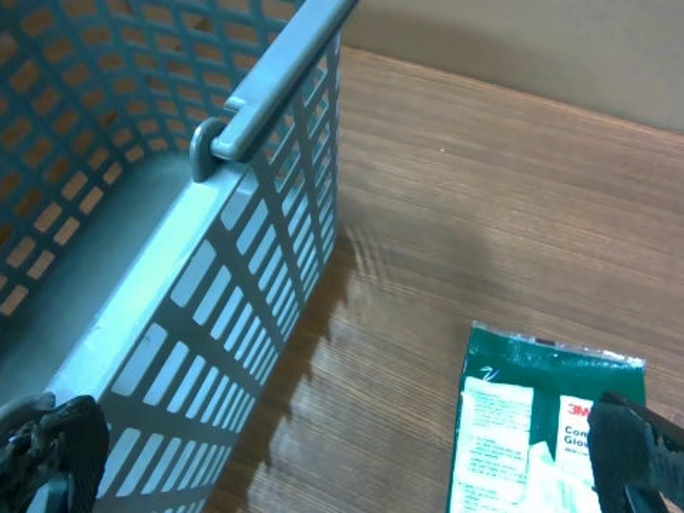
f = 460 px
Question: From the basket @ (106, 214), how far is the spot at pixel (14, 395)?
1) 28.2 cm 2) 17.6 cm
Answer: 2

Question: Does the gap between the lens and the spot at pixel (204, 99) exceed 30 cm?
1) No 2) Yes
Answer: 2

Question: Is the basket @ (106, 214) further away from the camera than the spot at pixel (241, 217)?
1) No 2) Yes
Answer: 2

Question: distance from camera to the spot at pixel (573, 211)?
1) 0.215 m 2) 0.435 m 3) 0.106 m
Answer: 2

